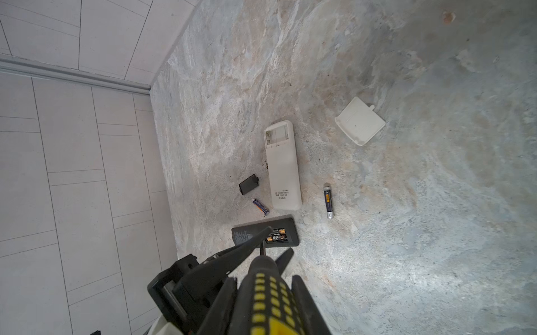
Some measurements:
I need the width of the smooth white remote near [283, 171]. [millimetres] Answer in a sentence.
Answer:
The true width of the smooth white remote near [283, 171] is 53mm.
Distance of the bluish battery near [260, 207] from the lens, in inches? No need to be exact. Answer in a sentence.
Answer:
The bluish battery near [260, 207] is at a depth of 14in.
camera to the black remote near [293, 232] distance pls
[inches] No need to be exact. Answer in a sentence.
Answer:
The distance between the lens and the black remote near [293, 232] is 12in.
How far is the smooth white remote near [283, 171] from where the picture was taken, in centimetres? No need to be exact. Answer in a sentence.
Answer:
The smooth white remote near [283, 171] appears at a camera distance of 30cm.
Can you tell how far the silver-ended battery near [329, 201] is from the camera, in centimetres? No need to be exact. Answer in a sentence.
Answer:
The z-distance from the camera to the silver-ended battery near [329, 201] is 26cm.
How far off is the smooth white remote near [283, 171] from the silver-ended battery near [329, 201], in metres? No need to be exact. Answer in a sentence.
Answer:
The estimated distance from the smooth white remote near [283, 171] to the silver-ended battery near [329, 201] is 0.08m.
